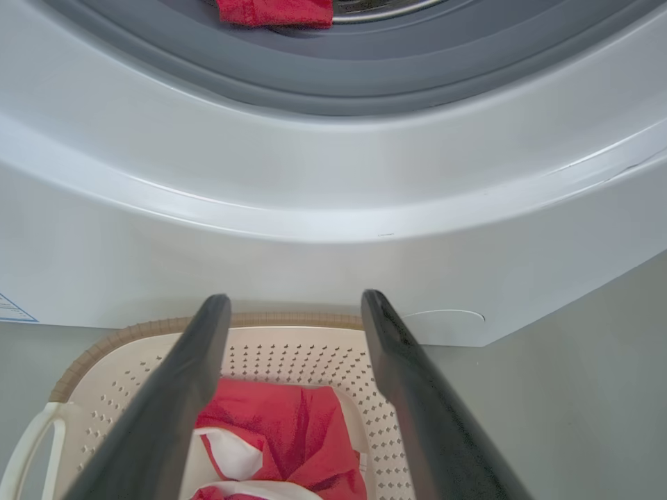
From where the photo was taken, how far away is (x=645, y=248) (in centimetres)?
26.2

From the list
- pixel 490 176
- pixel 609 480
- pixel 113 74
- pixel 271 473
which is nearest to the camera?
pixel 113 74

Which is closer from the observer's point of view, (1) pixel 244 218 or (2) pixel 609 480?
(1) pixel 244 218

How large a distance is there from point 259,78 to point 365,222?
10.6 centimetres

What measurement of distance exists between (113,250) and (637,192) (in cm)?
30.9

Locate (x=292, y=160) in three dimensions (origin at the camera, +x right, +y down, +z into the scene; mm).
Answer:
(-22, -48, 178)

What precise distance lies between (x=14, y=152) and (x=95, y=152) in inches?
1.28

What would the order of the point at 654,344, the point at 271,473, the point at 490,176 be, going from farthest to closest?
1. the point at 654,344
2. the point at 271,473
3. the point at 490,176

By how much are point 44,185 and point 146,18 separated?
92 mm

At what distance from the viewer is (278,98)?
146mm

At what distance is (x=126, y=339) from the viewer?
0.752 ft

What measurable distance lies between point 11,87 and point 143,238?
0.093m

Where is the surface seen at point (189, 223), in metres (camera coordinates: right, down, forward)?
(-0.081, -0.015, 0.185)

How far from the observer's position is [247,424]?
0.994 feet

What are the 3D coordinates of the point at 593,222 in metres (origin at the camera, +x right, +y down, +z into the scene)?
(0.165, -0.018, 0.226)

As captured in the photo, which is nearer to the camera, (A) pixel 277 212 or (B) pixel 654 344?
(A) pixel 277 212

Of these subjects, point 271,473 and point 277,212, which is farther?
point 271,473

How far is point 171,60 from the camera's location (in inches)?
4.90

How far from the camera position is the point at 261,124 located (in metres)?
0.158

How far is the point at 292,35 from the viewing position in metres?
0.142

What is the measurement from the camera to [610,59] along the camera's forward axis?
14.7 centimetres

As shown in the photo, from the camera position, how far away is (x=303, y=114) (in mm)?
156

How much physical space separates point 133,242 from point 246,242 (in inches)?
2.63
